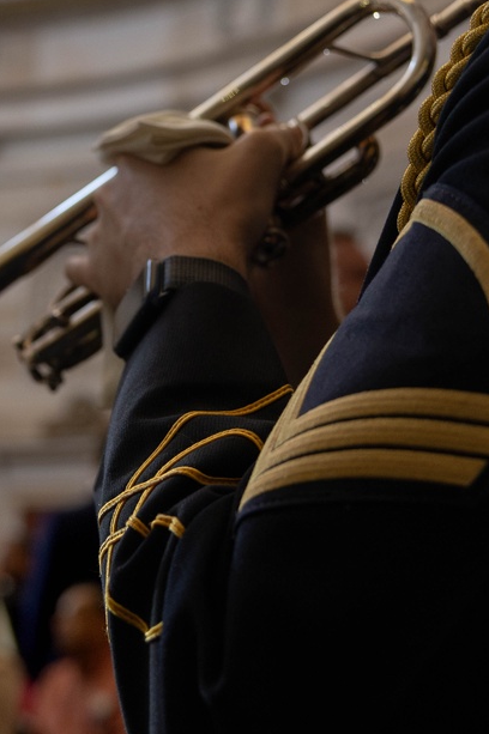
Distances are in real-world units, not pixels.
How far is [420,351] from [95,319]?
4.42 ft

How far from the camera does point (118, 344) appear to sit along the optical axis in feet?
4.00

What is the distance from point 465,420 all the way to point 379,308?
113 mm

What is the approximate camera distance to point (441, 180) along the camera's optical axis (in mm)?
990

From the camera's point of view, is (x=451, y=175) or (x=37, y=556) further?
(x=37, y=556)

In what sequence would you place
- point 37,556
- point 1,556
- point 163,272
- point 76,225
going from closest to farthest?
point 163,272 → point 76,225 → point 37,556 → point 1,556

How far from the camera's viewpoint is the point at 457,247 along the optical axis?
3.04 ft

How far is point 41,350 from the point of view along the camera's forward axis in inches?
87.6

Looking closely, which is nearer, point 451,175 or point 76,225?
point 451,175

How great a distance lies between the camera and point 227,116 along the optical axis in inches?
78.5

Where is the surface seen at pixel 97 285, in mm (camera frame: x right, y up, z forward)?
(-143, 79, 1381)

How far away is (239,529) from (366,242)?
8.67 meters

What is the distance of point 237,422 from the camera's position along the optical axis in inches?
42.4

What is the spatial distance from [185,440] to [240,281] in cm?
20

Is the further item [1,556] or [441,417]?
[1,556]

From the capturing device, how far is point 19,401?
1151 cm

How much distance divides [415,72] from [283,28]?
922cm

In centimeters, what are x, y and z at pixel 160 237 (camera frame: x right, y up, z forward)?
(-8, 12, 128)

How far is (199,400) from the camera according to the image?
112 cm

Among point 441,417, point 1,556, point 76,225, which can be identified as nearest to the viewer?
point 441,417

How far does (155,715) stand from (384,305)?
1.02ft

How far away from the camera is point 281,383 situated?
1.15 meters

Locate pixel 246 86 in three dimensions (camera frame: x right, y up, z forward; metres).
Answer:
(0.00, 0.40, 1.99)
